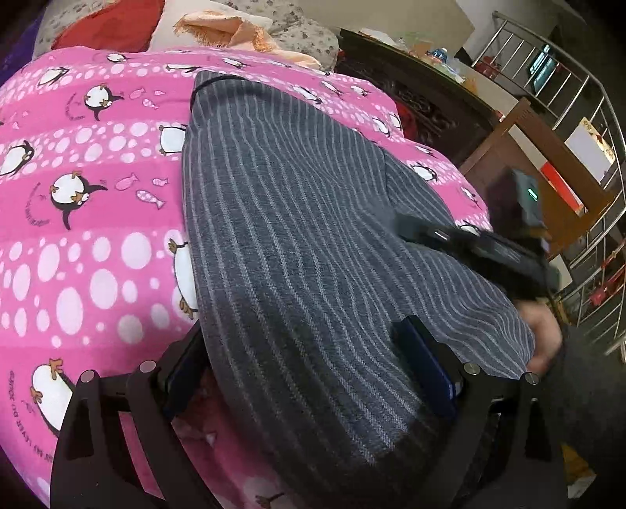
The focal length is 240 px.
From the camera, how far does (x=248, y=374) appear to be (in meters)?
0.083

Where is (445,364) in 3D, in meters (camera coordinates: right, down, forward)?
(0.051, 0.041, 0.074)

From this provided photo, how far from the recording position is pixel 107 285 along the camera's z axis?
8.6cm

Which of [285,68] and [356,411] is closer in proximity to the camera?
[356,411]

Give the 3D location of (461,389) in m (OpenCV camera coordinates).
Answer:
(0.053, 0.047, 0.062)

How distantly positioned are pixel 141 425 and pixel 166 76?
300 mm

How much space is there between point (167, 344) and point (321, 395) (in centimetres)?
7.3

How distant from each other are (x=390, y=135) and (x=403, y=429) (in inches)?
19.61

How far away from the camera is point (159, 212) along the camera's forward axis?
0.407ft

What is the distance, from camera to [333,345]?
9.4 cm

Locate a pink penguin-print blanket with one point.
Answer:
(98, 243)

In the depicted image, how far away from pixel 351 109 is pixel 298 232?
35.2 cm

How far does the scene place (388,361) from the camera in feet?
0.311

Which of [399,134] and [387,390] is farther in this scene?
[399,134]

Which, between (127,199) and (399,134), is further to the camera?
(399,134)

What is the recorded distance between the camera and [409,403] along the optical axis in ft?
0.246

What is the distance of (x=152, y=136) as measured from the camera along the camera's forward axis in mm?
158

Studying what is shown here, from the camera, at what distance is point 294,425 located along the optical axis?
0.071 m
